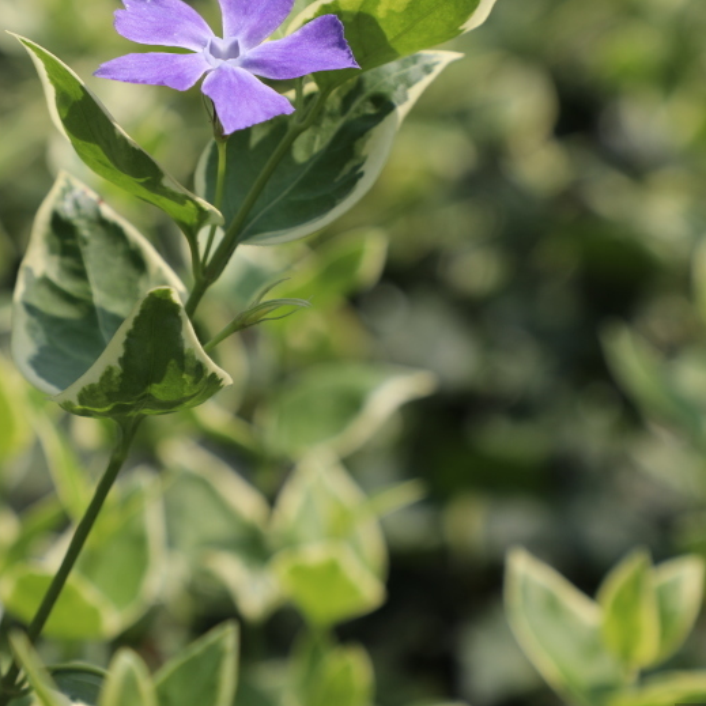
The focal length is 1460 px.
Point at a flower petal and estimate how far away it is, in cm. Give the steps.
Location: (302, 51)
Endpoints: (240, 65), (346, 41)
Span in pixels = √((346 − 240)² + (65 − 41)²) = 109 px
True span ≈ 1.7 cm
Distance = focal length × true span / span in pixels = 1460 × 1.7 / 109 = 22.8 cm
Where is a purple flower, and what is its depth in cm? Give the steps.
Location: (236, 46)
Endpoints: (105, 63), (347, 44)
Span in pixels = √((347 − 105)² + (63 − 44)²) = 243 px
True span ≈ 3.9 cm
Distance = focal length × true span / span in pixels = 1460 × 3.9 / 243 = 23.4 cm
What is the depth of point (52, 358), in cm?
26.5
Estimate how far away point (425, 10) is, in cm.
23.4
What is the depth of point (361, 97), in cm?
25.7
